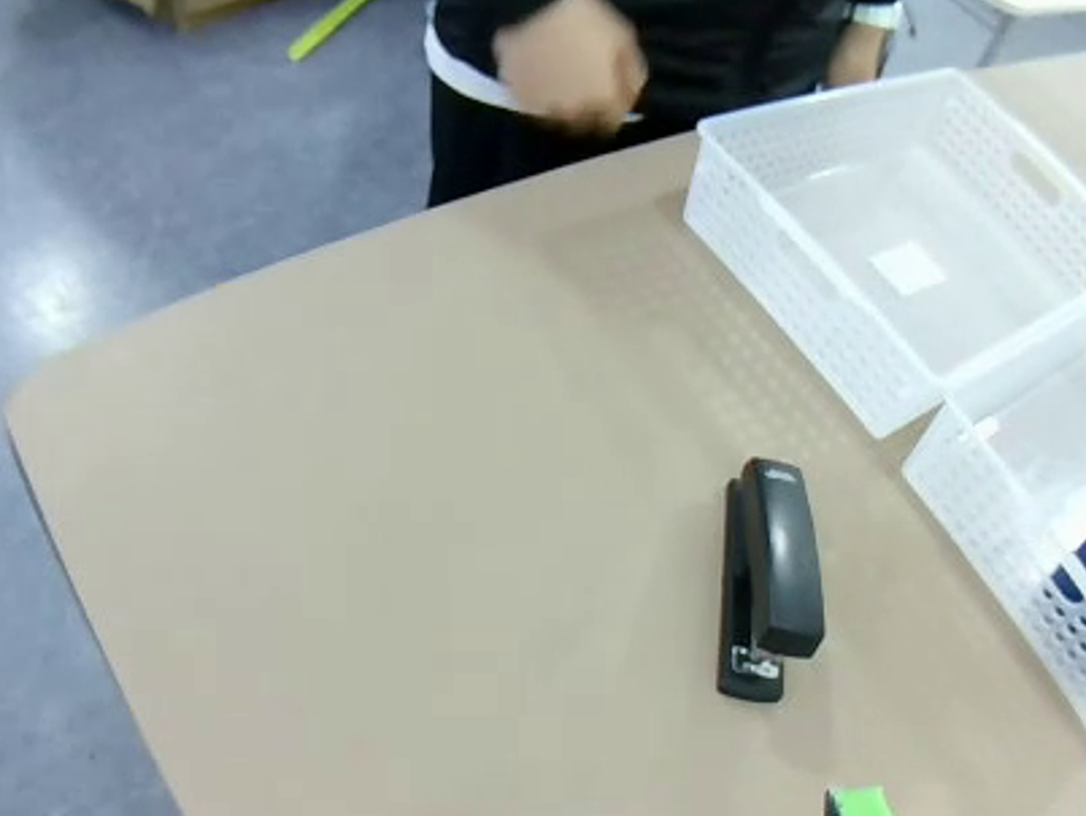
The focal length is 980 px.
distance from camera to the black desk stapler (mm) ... 424
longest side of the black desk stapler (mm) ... 118
